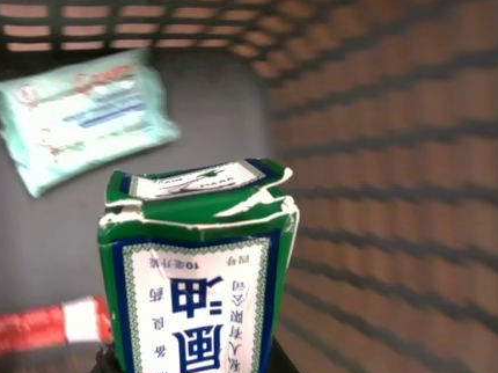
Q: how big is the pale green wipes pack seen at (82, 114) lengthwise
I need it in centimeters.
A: Somewhere around 12.0cm.
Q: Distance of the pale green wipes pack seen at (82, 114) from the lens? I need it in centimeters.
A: About 27.6cm.
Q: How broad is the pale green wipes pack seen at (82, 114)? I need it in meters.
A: Roughly 0.073m.
